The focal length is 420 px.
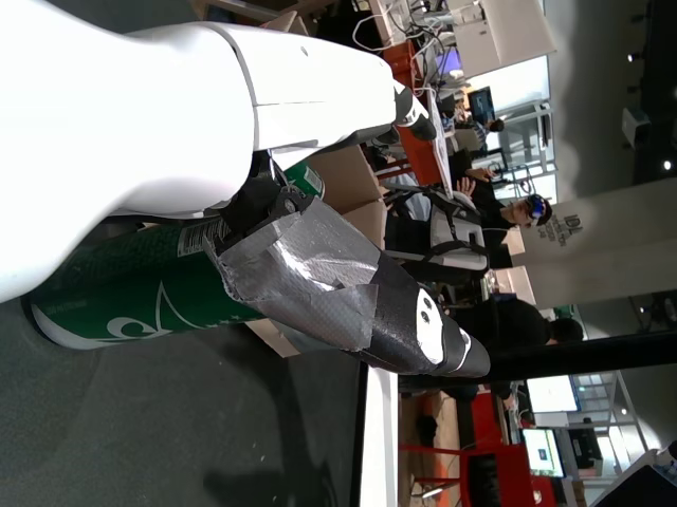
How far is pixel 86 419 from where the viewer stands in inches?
8.45

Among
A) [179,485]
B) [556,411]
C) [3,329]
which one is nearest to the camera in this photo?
[3,329]

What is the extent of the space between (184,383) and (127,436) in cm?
5.1

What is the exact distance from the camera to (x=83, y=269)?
200mm

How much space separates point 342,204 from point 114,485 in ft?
1.168

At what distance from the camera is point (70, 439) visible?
206mm

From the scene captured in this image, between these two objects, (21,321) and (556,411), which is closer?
(21,321)

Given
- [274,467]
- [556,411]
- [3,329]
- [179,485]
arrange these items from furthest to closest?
[556,411]
[274,467]
[179,485]
[3,329]

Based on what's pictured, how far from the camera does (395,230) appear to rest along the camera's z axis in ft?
7.033

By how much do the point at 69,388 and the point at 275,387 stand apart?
0.193m

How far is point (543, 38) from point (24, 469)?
1.796 m

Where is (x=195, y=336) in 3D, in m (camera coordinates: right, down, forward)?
(-0.109, 0.059, 0.299)

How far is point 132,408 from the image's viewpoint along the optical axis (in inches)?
9.49

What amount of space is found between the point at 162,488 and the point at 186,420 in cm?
4.1

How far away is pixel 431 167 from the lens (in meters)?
1.394

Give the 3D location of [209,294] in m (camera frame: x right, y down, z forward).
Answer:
(-0.061, 0.018, 0.185)

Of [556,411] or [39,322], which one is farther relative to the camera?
[556,411]

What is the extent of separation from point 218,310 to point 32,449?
106 mm

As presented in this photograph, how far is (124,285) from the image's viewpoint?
19.2 centimetres

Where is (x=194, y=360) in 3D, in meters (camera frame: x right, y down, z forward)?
(-0.108, 0.075, 0.293)

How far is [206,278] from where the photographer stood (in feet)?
0.602

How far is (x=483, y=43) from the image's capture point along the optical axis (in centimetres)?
157.8

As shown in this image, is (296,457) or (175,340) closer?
(175,340)
